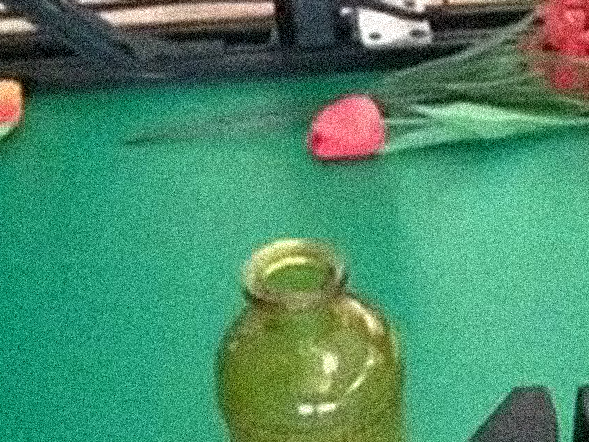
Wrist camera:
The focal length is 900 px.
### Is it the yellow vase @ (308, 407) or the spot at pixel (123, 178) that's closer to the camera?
yellow vase @ (308, 407)

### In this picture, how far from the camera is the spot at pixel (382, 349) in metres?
0.304

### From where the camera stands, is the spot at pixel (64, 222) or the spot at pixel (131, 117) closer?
spot at pixel (64, 222)

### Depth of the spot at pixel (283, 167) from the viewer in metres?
0.582

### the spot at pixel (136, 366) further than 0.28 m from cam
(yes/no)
yes

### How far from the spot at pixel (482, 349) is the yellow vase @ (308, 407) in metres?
0.160

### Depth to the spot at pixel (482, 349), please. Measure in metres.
0.426

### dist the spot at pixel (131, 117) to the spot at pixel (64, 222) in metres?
0.123

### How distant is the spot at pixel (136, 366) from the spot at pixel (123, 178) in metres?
0.174

